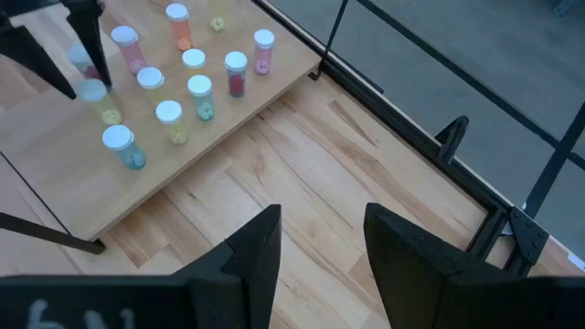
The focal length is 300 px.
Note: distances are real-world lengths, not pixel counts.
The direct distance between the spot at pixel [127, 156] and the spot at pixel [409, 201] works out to 15.0 inches.
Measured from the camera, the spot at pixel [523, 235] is 17.0 inches away.
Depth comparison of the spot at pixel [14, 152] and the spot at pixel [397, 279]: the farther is the spot at pixel [14, 152].
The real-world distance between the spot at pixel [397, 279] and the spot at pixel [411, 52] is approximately 78.2 inches.
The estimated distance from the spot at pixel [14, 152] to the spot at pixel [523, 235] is 26.5 inches.
